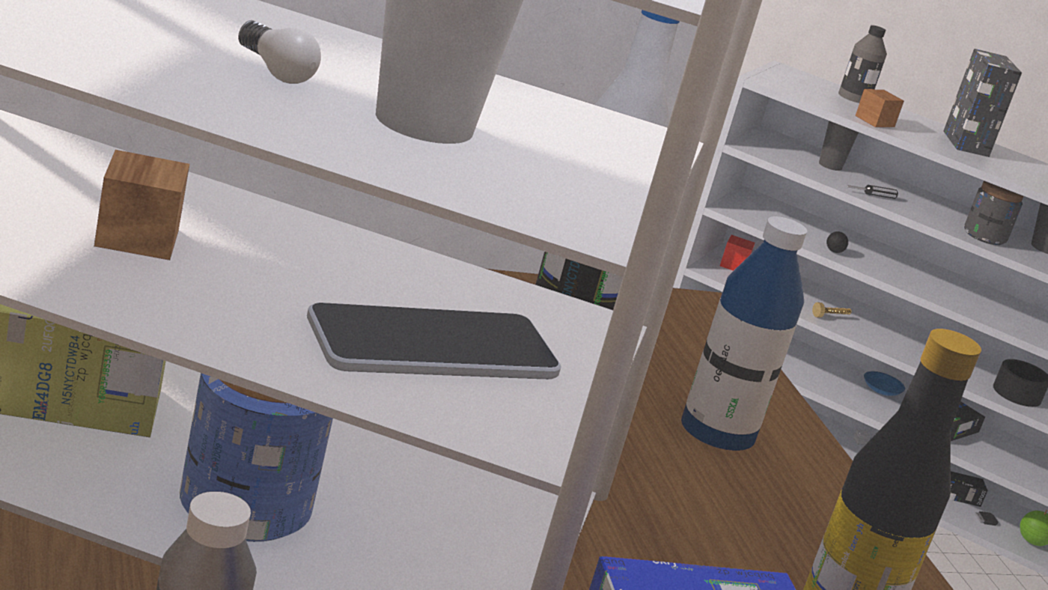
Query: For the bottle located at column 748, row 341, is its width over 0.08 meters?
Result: No
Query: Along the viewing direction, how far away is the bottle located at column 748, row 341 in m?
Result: The bottle located at column 748, row 341 sits about 1.200 meters away.
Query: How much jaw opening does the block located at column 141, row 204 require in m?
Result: Maybe 0.048 meters.
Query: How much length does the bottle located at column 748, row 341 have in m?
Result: It's about 0.184 meters long.
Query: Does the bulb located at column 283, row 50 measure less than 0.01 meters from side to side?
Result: No
